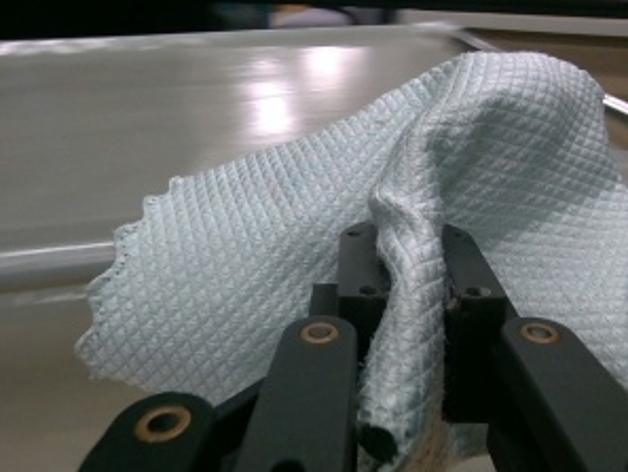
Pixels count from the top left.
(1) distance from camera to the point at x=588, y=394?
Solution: Roughly 5.5 centimeters from the viewpoint.
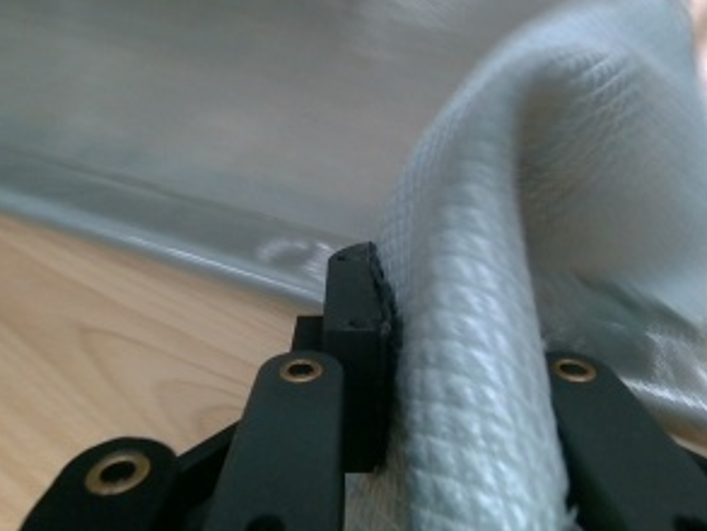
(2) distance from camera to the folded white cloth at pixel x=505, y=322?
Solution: Roughly 7.1 centimeters from the viewpoint.
